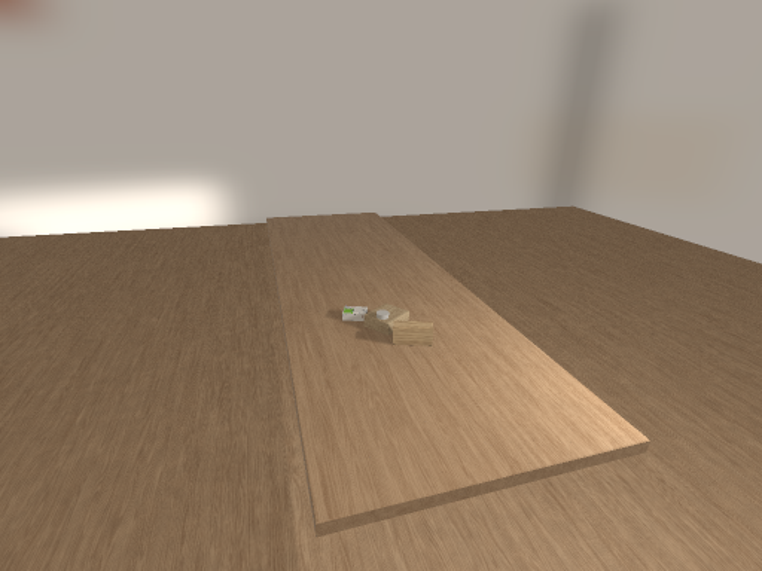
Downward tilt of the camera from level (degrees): 23
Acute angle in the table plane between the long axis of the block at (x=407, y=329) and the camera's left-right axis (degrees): 3
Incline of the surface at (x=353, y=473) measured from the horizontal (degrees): 0
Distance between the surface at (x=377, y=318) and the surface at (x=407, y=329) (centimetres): 9.9
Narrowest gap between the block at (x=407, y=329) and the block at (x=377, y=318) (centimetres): 1.5
